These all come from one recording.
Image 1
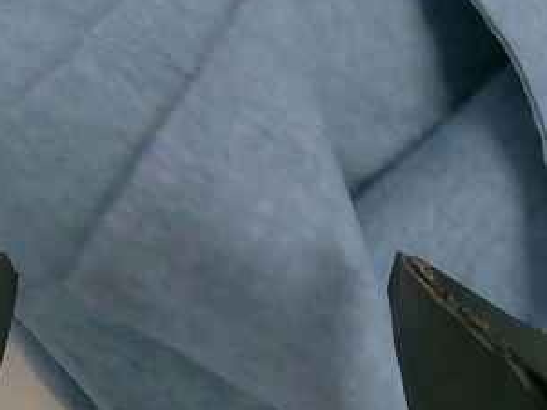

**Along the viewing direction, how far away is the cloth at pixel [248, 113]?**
6.3 inches

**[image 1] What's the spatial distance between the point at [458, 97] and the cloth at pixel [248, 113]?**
3.7 inches

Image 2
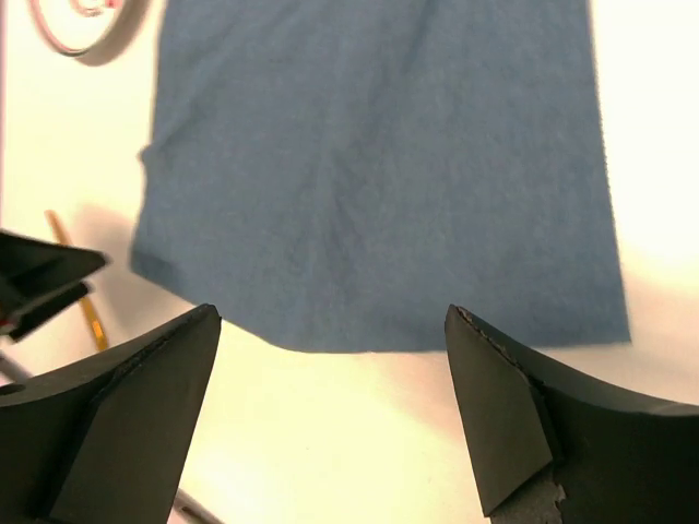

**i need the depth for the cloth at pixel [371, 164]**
12.7 inches

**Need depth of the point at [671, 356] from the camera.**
9.6 inches

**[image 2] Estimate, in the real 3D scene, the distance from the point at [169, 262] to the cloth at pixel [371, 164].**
9.8 inches

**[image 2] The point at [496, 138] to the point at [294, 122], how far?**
6.4 inches

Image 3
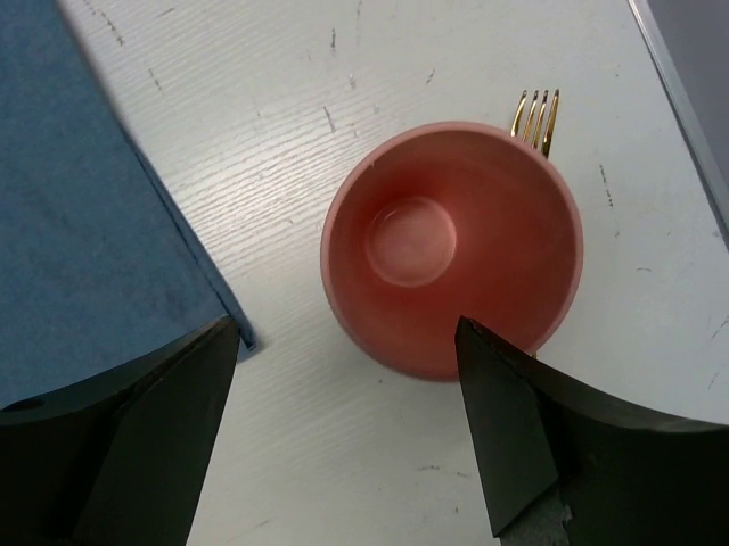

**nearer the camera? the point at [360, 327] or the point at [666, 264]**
the point at [360, 327]

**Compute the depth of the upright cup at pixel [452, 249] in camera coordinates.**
11.1 inches

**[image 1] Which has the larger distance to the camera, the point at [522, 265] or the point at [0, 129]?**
the point at [522, 265]

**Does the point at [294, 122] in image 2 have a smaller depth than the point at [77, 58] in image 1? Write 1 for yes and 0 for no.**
0

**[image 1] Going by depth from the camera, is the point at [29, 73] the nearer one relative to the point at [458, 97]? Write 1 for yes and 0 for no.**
1

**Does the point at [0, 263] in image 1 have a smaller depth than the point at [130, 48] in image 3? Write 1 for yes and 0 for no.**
1

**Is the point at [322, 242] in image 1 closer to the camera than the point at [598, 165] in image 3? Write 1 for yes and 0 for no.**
1

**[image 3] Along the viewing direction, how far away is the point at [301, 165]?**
10.5 inches

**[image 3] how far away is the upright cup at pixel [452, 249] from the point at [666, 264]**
5.3 inches

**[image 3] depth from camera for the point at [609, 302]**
11.0 inches

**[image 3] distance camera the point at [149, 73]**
10.1 inches

